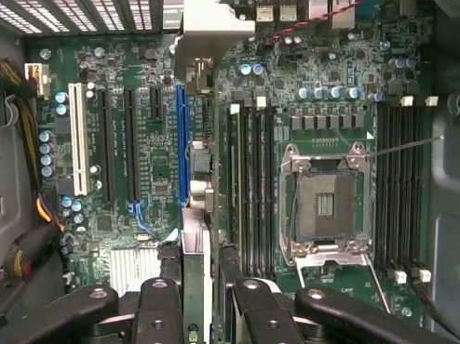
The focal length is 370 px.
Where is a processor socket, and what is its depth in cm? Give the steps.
Position in the image: (327, 202)
Edges: (323, 155), (325, 251)
Apparent size = sqrt((325 - 323)^2 + (251 - 155)^2) = 96 px
True size: about 8.0 cm
Distance = focal length * true size / apparent size = 370 * 8.0 / 96 = 30.8 cm
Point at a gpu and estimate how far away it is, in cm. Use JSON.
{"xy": [196, 267], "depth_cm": 13.2}
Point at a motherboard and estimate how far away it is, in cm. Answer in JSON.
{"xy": [151, 108], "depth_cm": 28.4}
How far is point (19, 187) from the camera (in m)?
0.270
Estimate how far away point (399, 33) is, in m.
0.295
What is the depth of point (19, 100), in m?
0.256
